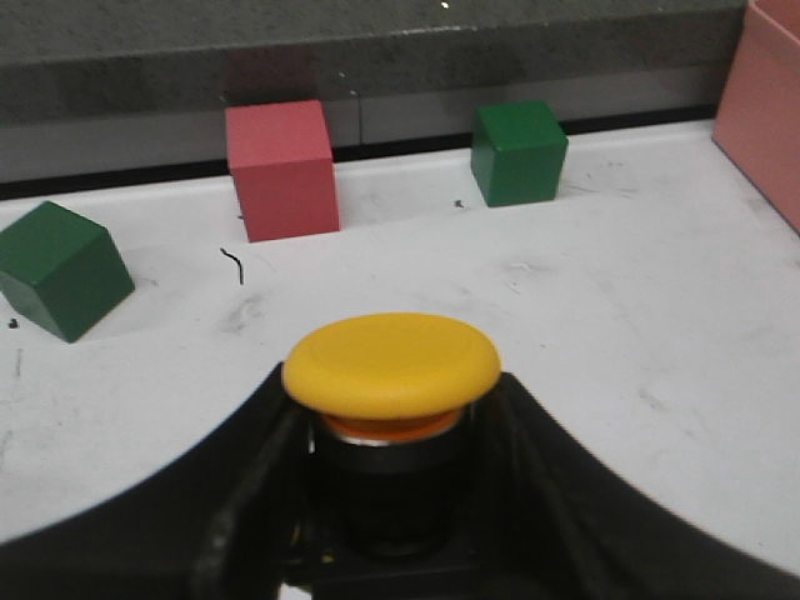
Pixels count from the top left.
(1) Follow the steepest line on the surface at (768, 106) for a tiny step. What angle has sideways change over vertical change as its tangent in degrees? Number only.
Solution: 6
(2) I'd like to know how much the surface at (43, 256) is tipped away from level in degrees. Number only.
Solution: 2
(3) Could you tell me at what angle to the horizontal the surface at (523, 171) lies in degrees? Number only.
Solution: 90
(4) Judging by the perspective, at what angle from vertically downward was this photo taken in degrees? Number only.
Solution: 40
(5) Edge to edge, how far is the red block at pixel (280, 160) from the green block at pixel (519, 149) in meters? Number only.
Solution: 0.097
